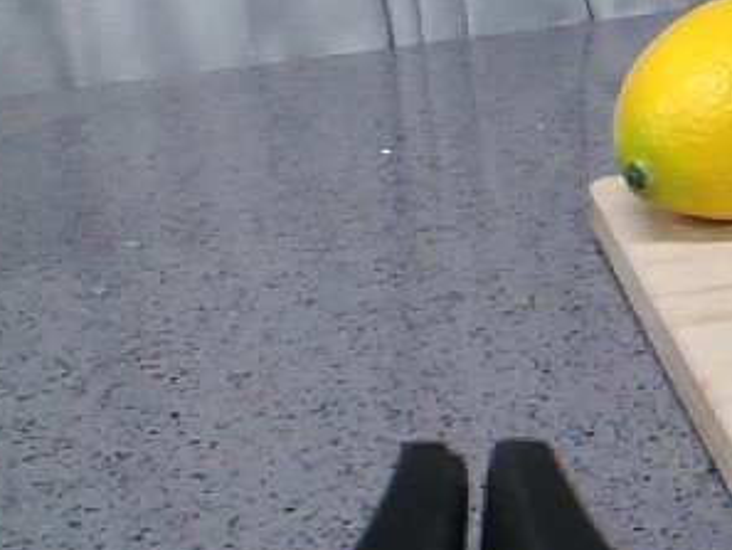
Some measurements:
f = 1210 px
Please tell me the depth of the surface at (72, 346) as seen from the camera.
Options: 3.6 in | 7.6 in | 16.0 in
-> 16.0 in
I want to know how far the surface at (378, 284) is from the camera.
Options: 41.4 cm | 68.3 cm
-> 41.4 cm
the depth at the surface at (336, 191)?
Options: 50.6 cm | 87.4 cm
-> 50.6 cm
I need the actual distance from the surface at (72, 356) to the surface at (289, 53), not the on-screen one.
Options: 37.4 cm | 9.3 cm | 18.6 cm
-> 37.4 cm
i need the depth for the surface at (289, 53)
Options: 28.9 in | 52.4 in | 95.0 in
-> 28.9 in
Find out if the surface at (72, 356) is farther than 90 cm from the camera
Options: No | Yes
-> No
